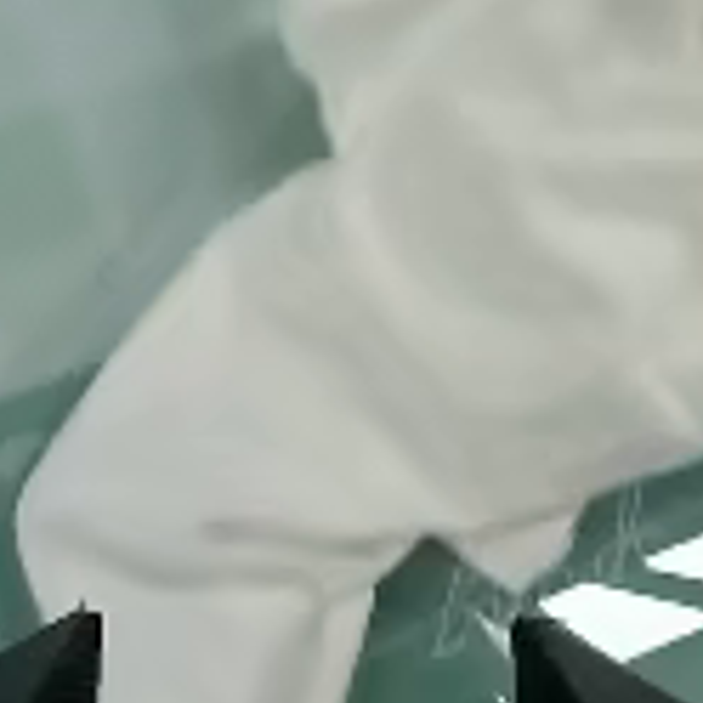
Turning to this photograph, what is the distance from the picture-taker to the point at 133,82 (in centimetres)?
39.1

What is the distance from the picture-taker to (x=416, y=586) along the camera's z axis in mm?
447

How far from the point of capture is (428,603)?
0.450 m

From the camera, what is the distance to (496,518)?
45.4 centimetres

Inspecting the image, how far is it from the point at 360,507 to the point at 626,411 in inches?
3.98

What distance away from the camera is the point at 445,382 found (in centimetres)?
43.8

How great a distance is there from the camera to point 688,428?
1.566 feet

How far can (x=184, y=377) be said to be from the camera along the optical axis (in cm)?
40.5

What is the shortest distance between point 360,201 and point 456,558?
123 millimetres

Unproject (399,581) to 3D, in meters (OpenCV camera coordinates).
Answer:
(0.016, 0.076, 0.444)

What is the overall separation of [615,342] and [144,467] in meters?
0.164

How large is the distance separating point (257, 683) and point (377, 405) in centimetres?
9.7

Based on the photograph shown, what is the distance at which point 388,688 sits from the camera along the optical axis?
17.72 inches

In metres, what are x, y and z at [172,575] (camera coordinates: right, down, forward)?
(-0.055, 0.068, 0.412)

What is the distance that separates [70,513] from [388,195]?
5.35 inches

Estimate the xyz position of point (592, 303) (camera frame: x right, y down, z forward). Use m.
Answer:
(0.079, -0.016, 0.453)

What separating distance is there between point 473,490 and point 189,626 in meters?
0.103

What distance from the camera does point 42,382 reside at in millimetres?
390
